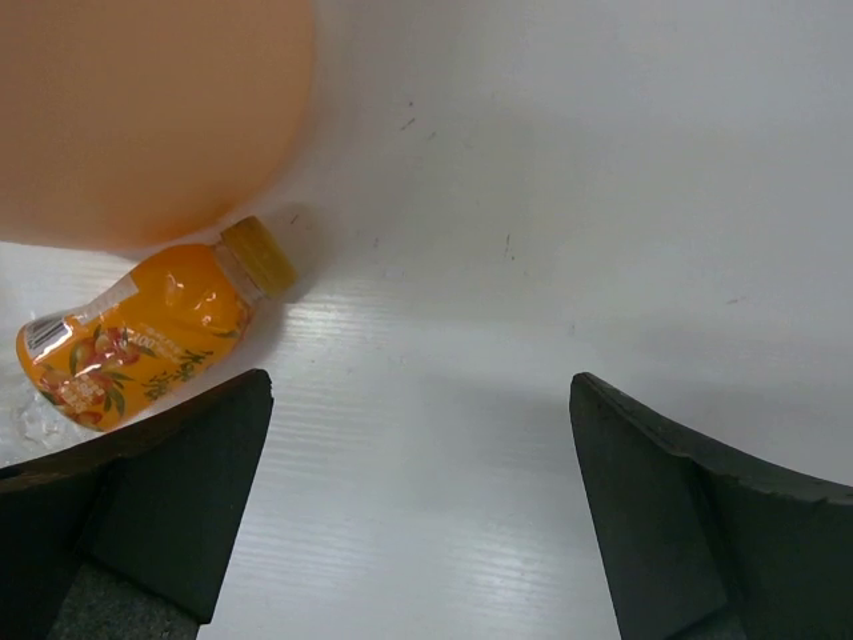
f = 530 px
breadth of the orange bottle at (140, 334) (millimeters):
55
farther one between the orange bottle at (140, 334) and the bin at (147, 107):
orange bottle
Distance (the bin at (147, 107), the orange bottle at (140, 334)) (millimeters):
101
